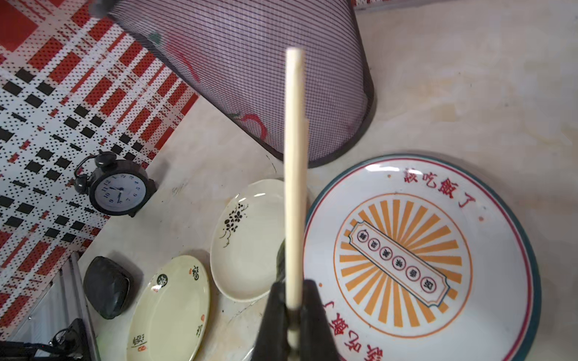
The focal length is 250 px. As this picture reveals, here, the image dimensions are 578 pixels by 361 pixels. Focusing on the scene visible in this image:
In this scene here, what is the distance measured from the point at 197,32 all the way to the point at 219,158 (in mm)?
308

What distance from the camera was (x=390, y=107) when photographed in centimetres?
33.4

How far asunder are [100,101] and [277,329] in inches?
27.29

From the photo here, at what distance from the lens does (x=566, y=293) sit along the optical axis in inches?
7.26

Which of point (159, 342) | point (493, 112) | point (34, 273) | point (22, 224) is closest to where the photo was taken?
point (493, 112)

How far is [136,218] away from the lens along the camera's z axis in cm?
54.4

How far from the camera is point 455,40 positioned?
0.327 meters

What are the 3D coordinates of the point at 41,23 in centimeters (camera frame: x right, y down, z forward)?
(-48.7, -28.8, 47.1)

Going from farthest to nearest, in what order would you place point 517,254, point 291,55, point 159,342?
1. point 159,342
2. point 517,254
3. point 291,55

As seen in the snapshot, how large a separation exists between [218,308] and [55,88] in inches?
21.74

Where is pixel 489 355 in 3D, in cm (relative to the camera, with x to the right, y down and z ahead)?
(14.0, 11.3, 17.9)

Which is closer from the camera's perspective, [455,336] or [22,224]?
[455,336]

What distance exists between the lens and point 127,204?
1.748 ft

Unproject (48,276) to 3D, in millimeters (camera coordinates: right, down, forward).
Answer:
(-569, 211, 608)

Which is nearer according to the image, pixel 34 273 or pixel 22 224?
pixel 22 224

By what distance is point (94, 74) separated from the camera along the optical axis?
21.59 inches

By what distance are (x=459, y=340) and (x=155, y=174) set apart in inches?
24.23

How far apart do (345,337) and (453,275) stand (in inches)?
4.22

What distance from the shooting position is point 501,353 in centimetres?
17.6

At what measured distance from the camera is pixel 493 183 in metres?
0.234

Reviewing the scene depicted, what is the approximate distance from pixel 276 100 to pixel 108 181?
421 mm

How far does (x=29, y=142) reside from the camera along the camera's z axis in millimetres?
511

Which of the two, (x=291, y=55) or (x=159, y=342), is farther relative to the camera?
(x=159, y=342)
